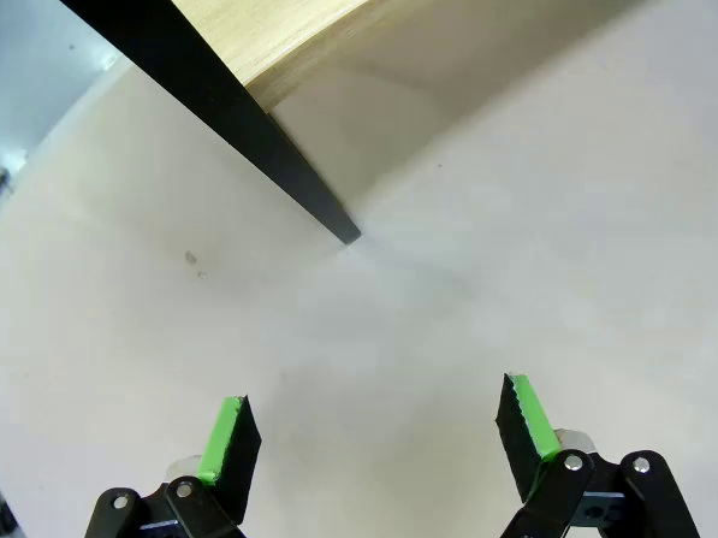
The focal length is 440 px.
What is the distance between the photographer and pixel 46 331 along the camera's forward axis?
10.38 inches

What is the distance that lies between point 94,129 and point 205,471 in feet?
0.950

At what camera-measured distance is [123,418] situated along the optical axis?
0.249 meters

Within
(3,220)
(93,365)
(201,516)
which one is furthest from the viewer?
(3,220)

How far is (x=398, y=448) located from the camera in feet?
0.746

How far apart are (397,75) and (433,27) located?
0.151 feet

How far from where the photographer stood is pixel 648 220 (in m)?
0.223

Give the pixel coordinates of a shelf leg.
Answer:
(267, 136)

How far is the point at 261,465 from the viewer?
9.28 inches

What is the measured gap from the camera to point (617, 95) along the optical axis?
9.17 inches

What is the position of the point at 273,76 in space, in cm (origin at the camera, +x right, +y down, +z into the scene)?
(-5.5, -12.5, 26.2)

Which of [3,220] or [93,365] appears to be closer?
[93,365]

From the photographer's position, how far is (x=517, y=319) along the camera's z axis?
227 millimetres

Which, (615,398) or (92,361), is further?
(92,361)

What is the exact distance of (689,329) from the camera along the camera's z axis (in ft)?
0.694

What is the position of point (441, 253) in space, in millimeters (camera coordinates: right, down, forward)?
(46, -9, 237)

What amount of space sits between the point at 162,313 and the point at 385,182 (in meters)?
0.158

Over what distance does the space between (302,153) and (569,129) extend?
0.536 feet
